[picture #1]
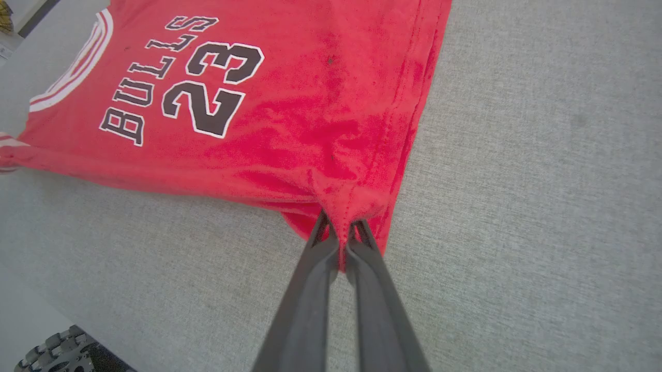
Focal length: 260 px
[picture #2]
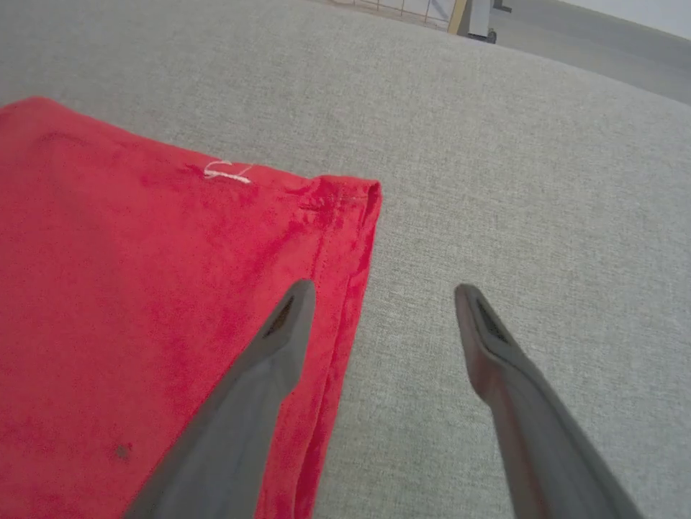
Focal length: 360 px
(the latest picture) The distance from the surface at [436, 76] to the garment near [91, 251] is 22.5 cm.
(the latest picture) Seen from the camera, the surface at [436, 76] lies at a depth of 23.6 cm.
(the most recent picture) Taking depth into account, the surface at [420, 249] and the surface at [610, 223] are 11.6 cm apart.
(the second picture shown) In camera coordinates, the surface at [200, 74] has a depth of 22.2 cm.
